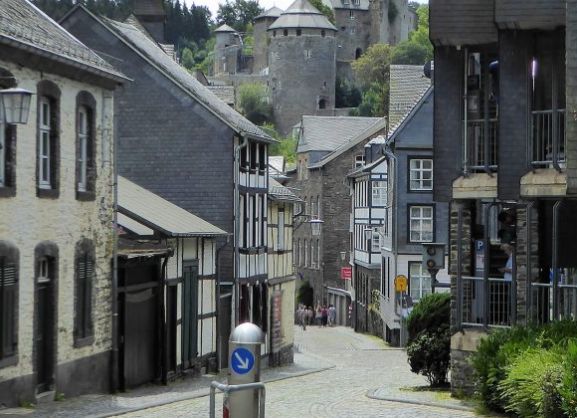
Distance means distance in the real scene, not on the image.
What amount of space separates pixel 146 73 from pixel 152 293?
33.9 feet

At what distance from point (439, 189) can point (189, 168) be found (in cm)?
1502

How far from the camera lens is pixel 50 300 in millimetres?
22731

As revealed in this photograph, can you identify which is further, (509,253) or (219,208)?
(219,208)

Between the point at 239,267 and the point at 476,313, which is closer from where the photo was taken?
the point at 476,313

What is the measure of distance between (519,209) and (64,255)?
24.8ft

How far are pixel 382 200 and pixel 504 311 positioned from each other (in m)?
43.5

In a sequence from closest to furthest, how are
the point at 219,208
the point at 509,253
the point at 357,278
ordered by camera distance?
1. the point at 509,253
2. the point at 219,208
3. the point at 357,278

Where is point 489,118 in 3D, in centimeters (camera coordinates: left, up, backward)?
(-332, 149, -2338)

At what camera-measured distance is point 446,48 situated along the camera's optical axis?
24292 millimetres

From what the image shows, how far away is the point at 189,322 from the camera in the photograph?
33074 mm

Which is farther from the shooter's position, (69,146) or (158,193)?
(158,193)

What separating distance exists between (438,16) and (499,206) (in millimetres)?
3412

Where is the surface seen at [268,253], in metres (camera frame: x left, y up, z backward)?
(0.64, -1.38, -44.22)

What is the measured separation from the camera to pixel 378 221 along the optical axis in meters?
66.6

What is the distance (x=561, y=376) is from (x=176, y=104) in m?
23.4

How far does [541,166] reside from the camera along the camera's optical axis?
72.5 ft

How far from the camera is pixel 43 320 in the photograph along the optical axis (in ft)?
73.8

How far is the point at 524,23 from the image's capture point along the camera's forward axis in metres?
21.6

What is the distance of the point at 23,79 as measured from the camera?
21115 mm

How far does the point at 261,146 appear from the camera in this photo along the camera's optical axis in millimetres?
42972

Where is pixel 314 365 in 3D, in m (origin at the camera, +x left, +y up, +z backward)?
(-0.81, -4.84, -43.92)

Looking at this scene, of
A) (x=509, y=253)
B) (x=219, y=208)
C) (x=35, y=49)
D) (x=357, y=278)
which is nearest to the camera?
(x=35, y=49)
